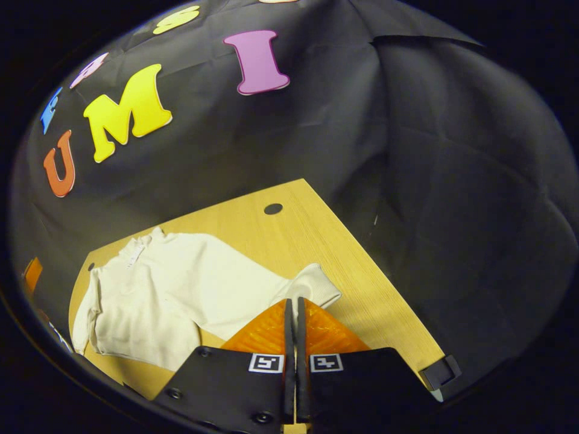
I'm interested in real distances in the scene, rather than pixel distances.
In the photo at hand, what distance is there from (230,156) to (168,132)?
0.763 ft

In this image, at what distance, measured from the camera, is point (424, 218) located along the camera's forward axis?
548 millimetres

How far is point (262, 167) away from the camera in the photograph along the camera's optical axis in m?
0.624

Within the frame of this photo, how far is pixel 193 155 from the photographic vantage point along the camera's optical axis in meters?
0.535

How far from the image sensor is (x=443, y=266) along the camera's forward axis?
487 millimetres

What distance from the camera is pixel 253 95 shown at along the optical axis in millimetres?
472

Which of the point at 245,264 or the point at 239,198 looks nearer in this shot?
the point at 245,264

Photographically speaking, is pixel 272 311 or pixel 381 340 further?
pixel 381 340

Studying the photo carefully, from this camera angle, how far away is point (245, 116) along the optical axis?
0.508m

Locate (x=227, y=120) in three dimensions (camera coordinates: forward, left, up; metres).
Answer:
(0.503, 0.190, 0.333)

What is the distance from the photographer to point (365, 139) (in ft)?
2.014

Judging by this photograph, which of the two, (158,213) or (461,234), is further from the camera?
(158,213)

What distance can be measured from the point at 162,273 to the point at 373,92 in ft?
2.962

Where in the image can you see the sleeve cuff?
(318, 286)

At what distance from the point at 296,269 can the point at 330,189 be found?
18.39 inches

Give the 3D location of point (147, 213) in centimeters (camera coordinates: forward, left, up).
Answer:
(59.8, 54.5, 1.9)

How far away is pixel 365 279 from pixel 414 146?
0.510 m

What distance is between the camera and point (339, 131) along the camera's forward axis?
0.594m
